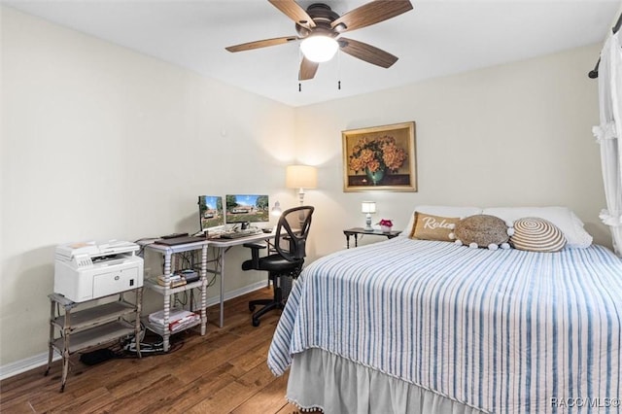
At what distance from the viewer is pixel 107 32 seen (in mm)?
2303

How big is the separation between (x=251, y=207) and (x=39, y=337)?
1923 millimetres

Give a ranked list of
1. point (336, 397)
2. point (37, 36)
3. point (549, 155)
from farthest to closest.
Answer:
1. point (549, 155)
2. point (37, 36)
3. point (336, 397)

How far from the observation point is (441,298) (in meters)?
1.26

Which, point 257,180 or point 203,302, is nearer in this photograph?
point 203,302

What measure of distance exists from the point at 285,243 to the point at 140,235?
50.9 inches

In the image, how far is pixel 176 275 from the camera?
8.09 ft

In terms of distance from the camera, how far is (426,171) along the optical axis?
339 centimetres

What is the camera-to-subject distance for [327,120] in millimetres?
4109

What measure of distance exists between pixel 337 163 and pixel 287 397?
296 centimetres

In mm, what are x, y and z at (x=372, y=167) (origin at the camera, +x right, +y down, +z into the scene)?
(775, -495, 3730)

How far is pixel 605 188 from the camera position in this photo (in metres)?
2.03

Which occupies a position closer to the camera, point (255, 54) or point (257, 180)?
point (255, 54)

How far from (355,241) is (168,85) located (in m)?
2.71

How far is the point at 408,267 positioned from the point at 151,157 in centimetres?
242

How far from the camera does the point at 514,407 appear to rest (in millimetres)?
1063

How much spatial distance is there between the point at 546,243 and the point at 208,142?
316 centimetres

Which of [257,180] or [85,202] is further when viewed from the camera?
[257,180]

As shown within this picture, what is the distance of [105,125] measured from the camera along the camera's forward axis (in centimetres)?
243

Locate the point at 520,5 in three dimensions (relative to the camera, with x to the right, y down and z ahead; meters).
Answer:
(1.41, -1.35, 1.99)

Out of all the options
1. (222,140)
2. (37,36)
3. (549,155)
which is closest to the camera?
(37,36)

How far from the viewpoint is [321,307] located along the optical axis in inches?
63.6

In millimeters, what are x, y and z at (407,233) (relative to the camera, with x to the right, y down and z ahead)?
(966, 267, 2965)
